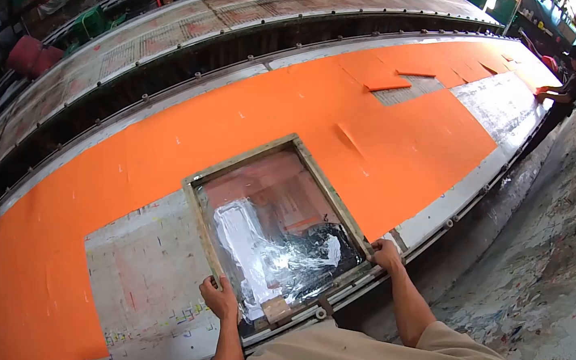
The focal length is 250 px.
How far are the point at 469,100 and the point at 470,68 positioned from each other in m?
0.47

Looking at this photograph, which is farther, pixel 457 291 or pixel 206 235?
pixel 457 291

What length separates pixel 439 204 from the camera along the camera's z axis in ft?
2.75

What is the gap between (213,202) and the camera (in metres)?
0.82

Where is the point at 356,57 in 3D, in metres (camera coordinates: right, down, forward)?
(0.395, -0.717, 1.283)

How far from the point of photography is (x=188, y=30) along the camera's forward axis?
1496 mm

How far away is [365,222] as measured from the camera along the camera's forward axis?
82.4cm

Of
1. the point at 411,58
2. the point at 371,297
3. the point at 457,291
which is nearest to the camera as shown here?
the point at 457,291

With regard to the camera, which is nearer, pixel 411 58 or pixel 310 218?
pixel 310 218

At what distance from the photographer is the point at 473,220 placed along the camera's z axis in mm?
1531

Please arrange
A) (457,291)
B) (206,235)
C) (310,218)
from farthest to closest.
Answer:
1. (457,291)
2. (310,218)
3. (206,235)

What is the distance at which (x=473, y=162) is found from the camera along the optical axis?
3.163ft

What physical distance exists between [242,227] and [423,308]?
1.897ft

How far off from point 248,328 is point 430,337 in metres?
0.49

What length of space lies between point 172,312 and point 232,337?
0.26m

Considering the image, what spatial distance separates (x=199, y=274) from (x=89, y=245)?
48.3 cm

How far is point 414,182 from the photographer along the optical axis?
904mm

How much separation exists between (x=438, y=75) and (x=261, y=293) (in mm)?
1537

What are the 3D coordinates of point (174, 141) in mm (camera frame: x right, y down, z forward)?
(-473, -165, 954)

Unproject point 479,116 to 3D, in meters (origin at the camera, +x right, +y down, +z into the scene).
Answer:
(1.136, -0.389, 1.117)

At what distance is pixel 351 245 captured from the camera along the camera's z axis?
2.484 feet

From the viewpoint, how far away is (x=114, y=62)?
4.421ft

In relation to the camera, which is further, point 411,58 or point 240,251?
point 411,58
